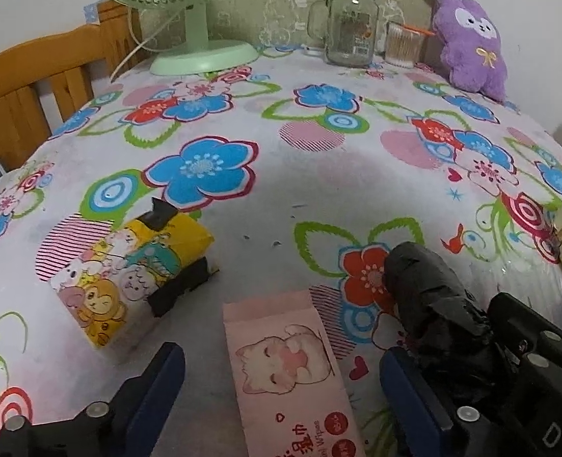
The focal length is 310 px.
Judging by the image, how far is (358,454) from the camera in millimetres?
87

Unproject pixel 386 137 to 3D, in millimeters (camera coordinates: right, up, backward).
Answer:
(93, 83, -261)

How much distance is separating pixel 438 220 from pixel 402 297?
8.8cm

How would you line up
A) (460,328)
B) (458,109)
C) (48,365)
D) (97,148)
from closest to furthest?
(460,328) < (48,365) < (97,148) < (458,109)

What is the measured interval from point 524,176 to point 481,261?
0.16 metres

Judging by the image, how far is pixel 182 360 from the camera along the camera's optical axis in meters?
0.10

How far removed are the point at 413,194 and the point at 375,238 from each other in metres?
0.06

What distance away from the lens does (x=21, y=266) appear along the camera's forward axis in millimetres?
152

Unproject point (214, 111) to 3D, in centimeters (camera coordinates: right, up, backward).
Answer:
(-6.6, 11.8, -29.4)

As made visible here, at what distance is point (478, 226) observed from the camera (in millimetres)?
184

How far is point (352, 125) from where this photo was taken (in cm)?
27.4

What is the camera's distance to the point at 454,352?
0.09 m

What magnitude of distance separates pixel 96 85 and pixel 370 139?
0.62 metres

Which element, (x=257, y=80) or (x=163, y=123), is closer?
(x=163, y=123)

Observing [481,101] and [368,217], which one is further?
[481,101]

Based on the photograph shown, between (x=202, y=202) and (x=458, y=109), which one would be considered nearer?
(x=202, y=202)

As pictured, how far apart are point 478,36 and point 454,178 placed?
389 millimetres

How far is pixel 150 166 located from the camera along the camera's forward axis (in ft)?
0.73

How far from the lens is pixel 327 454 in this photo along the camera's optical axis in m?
0.09

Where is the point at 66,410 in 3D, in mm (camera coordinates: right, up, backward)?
(-95, -76, -96)

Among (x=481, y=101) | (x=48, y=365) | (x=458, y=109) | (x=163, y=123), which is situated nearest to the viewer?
(x=48, y=365)

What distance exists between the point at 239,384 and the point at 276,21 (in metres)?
0.60

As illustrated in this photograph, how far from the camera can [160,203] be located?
0.16 metres
